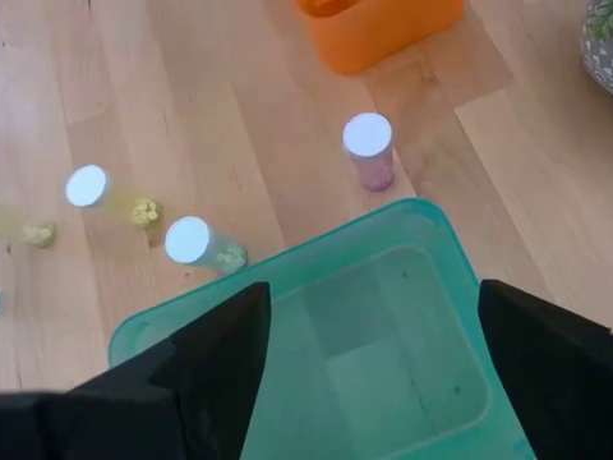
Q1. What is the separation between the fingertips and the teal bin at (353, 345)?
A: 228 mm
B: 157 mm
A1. B

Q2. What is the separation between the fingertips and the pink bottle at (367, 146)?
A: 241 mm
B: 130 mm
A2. B

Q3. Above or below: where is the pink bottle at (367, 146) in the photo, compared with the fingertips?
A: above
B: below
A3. A

